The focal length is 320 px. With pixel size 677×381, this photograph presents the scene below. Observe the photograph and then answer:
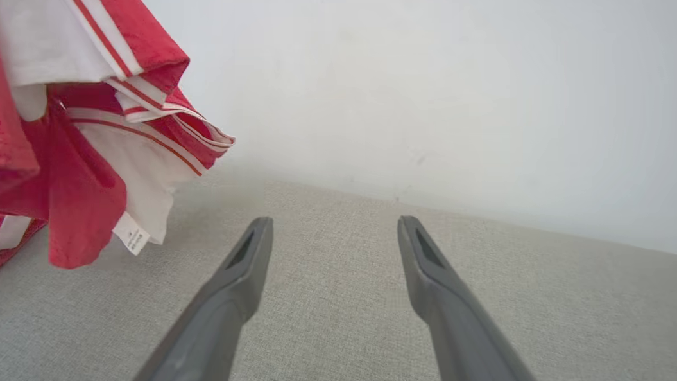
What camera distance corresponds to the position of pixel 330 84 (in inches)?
20.43

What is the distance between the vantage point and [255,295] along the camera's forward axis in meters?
0.09

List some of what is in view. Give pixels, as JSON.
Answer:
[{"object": "small white care label", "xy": [131, 234]}]

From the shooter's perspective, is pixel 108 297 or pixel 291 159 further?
pixel 291 159

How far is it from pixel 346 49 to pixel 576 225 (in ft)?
1.56

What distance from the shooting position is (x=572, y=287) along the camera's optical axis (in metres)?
0.30

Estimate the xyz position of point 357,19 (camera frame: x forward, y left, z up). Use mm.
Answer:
(455, -28, 248)

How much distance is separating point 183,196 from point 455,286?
1.331ft

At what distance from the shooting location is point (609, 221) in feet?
1.62

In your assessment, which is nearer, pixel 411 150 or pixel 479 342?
pixel 479 342

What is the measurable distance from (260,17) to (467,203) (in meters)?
0.47

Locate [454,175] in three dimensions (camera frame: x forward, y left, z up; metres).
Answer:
(0.537, -0.198, 0.025)

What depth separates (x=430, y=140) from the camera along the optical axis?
0.52 metres

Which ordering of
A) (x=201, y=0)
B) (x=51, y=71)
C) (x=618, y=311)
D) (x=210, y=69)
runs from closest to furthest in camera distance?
(x=51, y=71), (x=618, y=311), (x=201, y=0), (x=210, y=69)

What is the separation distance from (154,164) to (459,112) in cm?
41.3

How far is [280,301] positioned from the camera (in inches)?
10.93

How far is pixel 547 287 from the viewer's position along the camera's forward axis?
303mm

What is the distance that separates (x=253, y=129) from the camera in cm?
61.4
